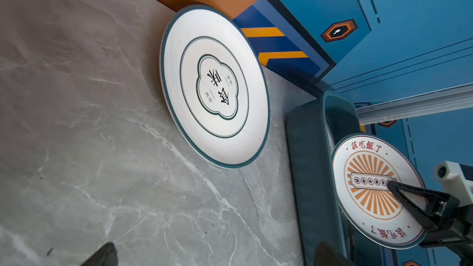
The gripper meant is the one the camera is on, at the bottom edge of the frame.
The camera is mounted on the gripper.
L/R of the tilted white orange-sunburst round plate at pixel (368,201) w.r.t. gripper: right
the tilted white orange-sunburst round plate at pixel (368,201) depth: 0.346 m
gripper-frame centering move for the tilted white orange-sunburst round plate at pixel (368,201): 0.256 m to the right; 0.159 m down
